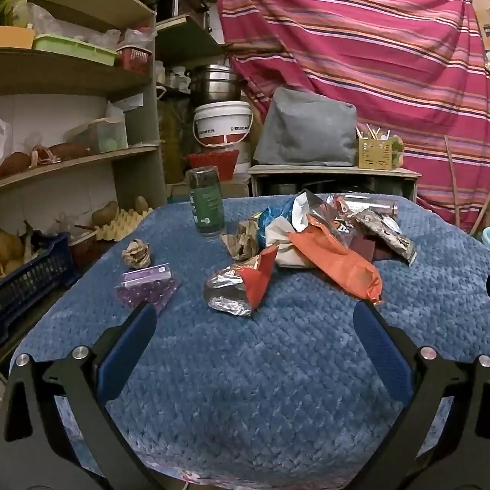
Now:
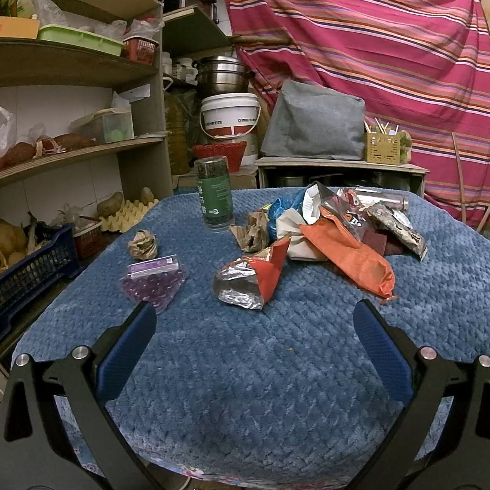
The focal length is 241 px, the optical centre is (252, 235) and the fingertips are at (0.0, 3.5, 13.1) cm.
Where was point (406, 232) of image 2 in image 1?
[395, 238]
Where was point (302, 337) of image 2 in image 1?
[289, 342]
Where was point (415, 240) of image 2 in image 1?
[404, 245]
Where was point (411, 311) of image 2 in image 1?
[398, 316]
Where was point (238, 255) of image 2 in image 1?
[228, 263]
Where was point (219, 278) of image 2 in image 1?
[209, 286]
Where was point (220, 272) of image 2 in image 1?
[209, 280]
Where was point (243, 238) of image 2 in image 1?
[234, 246]
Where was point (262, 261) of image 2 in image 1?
[250, 269]
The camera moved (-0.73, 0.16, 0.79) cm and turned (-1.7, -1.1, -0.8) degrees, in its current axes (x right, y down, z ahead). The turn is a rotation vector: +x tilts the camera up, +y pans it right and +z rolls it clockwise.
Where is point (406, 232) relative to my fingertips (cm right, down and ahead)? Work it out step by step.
Match in image 1: (395, 238)
Lens distortion: too large to triangulate
Estimated depth ≈ 27.4 cm
Right of the camera ≈ 20.6 cm
Down from the camera ≈ -0.4 cm
From the fingertips = (right, down, depth) - fingertips = (20.6, -0.4, 27.4) - (0.0, 3.5, 13.1) = (20.6, -3.9, 14.3) cm
Between the fingers? no
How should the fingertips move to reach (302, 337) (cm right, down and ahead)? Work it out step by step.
Match in image 1: (289, 342)
Lens distortion: too large to triangulate
Estimated depth ≈ 18.8 cm
Right of the camera ≈ 4.2 cm
Down from the camera ≈ 8.6 cm
From the fingertips = (right, down, depth) - fingertips = (4.2, 8.6, 18.8) - (0.0, 3.5, 13.1) = (4.2, 5.1, 5.7) cm
Between the fingers? no
